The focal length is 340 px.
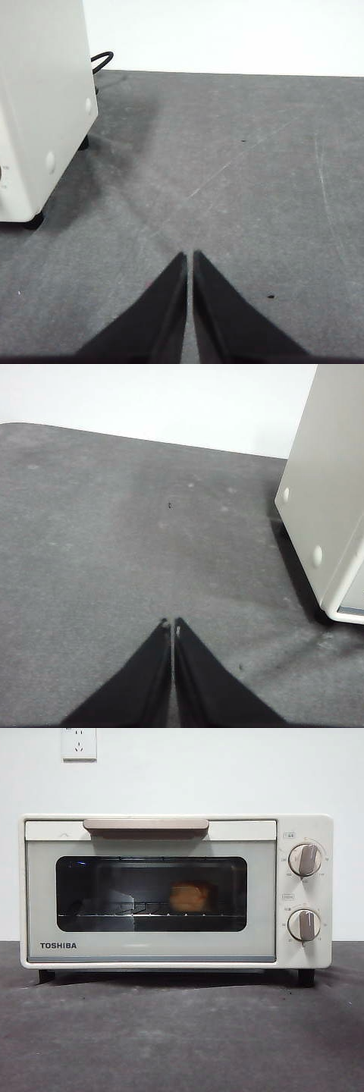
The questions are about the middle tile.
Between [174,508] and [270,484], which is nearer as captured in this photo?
[174,508]

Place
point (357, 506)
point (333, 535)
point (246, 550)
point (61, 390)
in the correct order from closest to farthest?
point (357, 506) → point (333, 535) → point (246, 550) → point (61, 390)

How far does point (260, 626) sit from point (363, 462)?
149 millimetres

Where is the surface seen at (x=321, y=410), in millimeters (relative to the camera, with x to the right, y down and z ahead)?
(131, -128, 329)

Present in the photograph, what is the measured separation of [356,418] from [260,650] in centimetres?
19.0

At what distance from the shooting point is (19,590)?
295 millimetres

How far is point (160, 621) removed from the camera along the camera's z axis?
0.285m

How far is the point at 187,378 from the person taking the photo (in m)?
0.641

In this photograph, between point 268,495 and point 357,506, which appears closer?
point 357,506

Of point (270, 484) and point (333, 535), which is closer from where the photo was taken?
point (333, 535)

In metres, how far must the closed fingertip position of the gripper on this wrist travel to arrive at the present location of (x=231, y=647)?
0.163

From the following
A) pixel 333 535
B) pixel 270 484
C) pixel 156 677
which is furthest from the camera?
pixel 270 484

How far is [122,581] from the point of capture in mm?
323

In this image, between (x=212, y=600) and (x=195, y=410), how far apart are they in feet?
1.557

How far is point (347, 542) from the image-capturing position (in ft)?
0.826

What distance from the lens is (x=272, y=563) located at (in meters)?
0.381

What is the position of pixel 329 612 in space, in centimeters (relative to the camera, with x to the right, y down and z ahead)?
(11.6, 5.2, 27.5)

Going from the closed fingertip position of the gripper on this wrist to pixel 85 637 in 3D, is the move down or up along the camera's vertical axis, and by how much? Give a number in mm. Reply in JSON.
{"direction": "down", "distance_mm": 40}

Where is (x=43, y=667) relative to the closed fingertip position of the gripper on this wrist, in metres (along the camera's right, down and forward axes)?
(-0.093, 0.054, 0.113)

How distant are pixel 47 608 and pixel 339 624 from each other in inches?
9.91

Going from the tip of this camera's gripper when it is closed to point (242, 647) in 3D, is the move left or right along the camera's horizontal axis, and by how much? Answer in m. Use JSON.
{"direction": "right", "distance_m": 0.050}

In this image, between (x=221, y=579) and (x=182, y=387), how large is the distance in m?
0.451

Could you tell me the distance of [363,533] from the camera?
235 mm

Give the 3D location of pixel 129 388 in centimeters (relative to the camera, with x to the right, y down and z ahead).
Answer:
(-10.0, -29.9, 65.4)

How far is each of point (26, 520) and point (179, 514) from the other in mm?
185

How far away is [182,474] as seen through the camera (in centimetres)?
57.4

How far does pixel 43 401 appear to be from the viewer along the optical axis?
67.0cm
